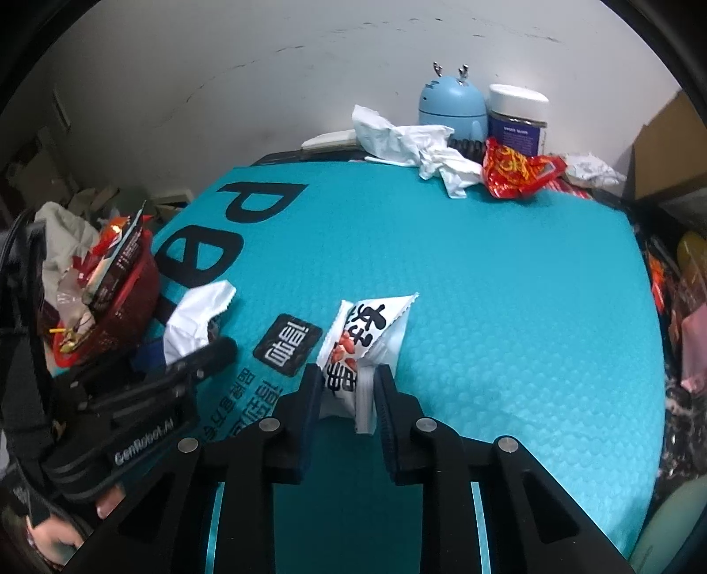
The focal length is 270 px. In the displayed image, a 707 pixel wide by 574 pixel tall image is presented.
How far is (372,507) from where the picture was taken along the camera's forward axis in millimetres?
102

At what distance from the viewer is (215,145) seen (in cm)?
51.2

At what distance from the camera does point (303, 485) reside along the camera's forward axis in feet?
0.379

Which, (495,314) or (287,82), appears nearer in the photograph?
(495,314)

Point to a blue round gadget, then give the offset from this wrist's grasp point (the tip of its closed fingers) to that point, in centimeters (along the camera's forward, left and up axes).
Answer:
(450, 106), offset (8.8, -10.7, 24.2)

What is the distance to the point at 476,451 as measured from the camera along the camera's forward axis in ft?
0.216

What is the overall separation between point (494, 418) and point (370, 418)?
0.064 metres

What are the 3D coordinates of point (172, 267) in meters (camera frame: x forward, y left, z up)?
(0.268, 0.204, 0.040)

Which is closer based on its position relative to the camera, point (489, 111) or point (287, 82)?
point (489, 111)

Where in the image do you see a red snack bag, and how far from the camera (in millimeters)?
(512, 170), 193 millimeters

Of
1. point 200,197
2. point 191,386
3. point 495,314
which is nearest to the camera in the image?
point 191,386

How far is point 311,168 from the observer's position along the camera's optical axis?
0.331m

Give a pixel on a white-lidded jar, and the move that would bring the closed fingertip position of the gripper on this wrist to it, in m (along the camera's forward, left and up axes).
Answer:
[517, 115], offset (0.062, -0.174, 0.230)

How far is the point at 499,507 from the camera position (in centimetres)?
4.6

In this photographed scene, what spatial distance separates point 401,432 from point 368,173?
0.908 ft

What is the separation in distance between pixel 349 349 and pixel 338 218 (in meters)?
0.155

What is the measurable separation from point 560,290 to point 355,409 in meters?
0.154

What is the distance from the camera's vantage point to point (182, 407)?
9.6 centimetres

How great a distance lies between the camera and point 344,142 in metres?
0.324

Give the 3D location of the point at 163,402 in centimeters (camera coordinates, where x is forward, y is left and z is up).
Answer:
(8.9, 7.8, -4.2)
